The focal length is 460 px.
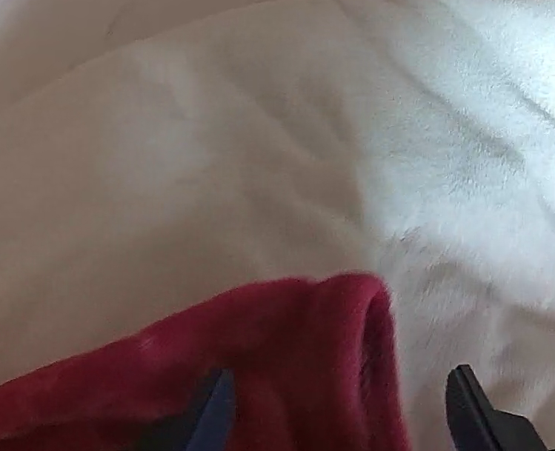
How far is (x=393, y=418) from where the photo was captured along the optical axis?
13.2 centimetres

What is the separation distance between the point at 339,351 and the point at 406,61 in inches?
6.04

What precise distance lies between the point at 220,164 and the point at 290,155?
3.4cm

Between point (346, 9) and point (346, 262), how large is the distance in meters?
0.15

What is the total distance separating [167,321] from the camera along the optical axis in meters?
0.16

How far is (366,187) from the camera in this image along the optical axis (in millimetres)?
203

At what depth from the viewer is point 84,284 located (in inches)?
8.53

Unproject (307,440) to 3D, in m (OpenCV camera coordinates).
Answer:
(0.008, 0.068, 0.136)

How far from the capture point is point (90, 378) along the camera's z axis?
0.16 meters

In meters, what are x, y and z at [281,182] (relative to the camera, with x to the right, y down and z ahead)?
(0.002, -0.020, 0.211)

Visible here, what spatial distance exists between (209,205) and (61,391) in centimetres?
10.6

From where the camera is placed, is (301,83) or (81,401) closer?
(81,401)

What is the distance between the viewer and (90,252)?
22.3cm

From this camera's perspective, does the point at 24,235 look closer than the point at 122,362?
No

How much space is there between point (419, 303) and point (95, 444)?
0.467ft

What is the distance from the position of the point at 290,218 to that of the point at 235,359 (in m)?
0.07

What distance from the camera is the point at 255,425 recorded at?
0.14 meters

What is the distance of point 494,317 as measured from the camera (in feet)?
0.57

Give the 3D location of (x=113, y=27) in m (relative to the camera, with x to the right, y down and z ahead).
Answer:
(-0.251, -0.298, 0.622)

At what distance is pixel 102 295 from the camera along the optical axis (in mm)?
211

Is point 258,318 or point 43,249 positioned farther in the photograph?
point 43,249
